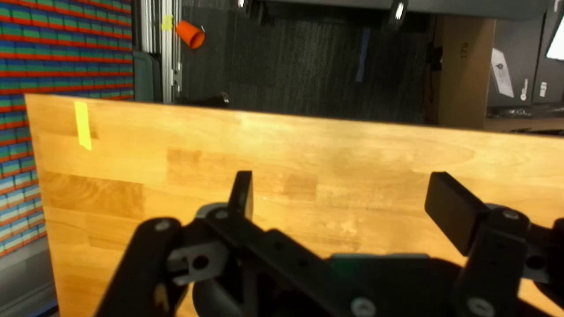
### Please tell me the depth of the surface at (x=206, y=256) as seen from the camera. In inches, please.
4in

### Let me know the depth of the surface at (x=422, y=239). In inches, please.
21in

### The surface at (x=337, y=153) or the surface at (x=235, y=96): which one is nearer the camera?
The surface at (x=337, y=153)

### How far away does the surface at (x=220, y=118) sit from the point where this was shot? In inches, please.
22in

